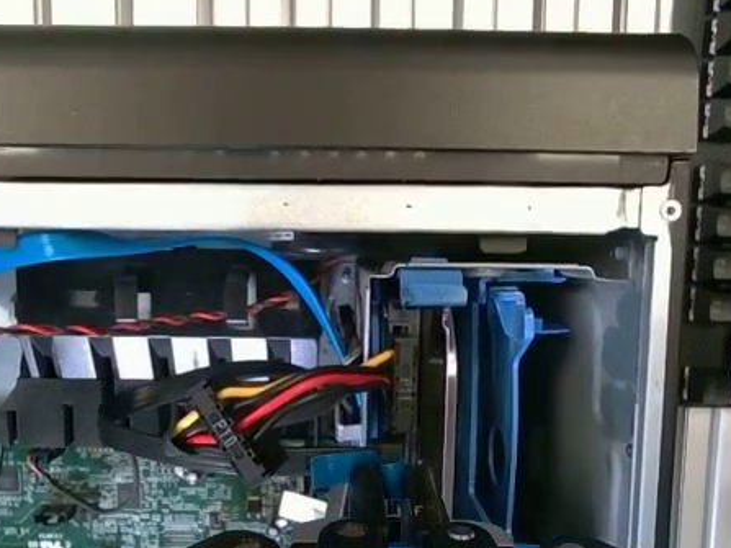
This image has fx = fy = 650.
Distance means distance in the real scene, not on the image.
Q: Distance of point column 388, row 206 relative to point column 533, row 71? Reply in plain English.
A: Straight-line distance, point column 533, row 71 to point column 388, row 206: 0.045 m.
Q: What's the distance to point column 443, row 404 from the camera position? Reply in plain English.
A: The camera's distance to point column 443, row 404 comes out to 0.174 m.
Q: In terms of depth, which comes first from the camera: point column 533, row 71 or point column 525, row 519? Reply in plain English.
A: Between point column 525, row 519 and point column 533, row 71, the nearer to the camera turns out to be point column 533, row 71.
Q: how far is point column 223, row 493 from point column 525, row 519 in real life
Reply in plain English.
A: Measured in 3D, the distance from point column 525, row 519 to point column 223, row 493 is 0.151 m.
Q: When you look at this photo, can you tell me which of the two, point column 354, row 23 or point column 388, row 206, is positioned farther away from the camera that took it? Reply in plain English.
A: Comparing point column 388, row 206 and point column 354, row 23, the more distant object is point column 354, row 23.
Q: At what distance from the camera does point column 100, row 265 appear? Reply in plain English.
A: The distance between the lens and point column 100, row 265 is 0.214 m.
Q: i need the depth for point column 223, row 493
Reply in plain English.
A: The picture puts point column 223, row 493 at a depth of 0.306 m.
